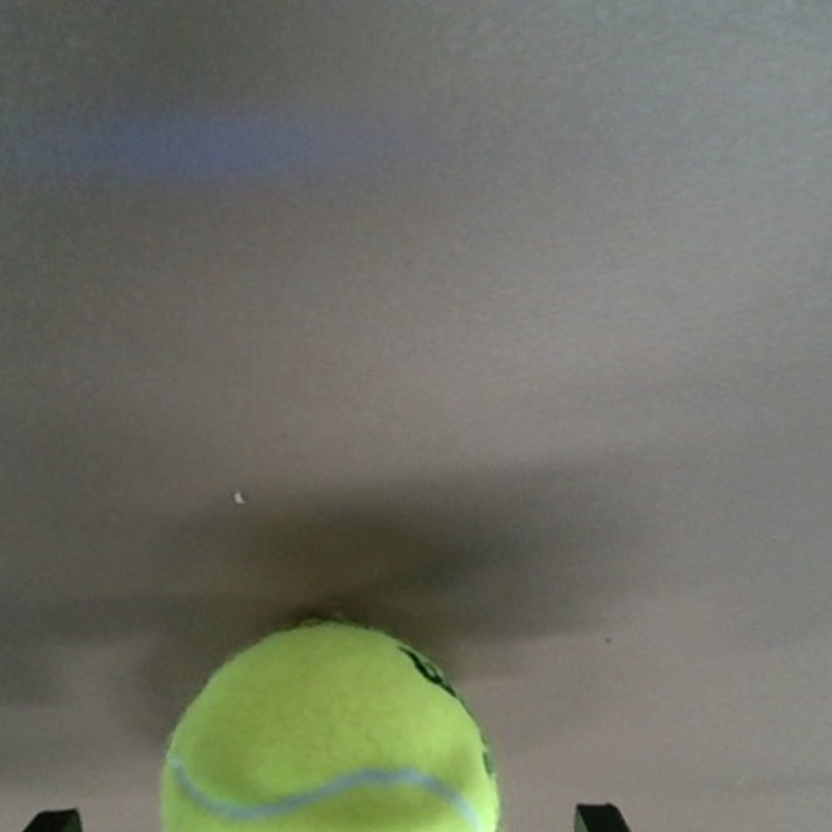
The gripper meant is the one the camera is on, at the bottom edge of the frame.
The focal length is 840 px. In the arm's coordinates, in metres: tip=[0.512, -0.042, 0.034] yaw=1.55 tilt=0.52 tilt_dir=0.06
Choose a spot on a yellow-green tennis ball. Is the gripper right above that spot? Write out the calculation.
Yellow-green tennis ball: pixel (330, 805)
Going straight down, the gripper lands at: (331, 822)
Error right in the picture: about 0.001 m
Error up in the picture: about 0.023 m
Picture right, in the arm's axes = (cos(yaw), sin(yaw)) = (cos(1.55), sin(1.55)) = (0.021, 1.000)
Picture up, in the arm's axes = (-sin(yaw), cos(yaw)) = (-1.000, 0.021)
Move = error right * picture right + error up * picture up = 0.001 * (0.021, 1.000) + 0.023 * (-1.000, 0.021) = (-0.023, 0.001) m
Goal = tip + move = (0.512, -0.042) + (-0.023, 0.001) = (0.489, -0.041) m
Distance to move = sqrt((-0.023)^2 + 0.001^2) = 0.023 m
Lined up (within 0.02 m)? 0.023 >= 0.02, so no
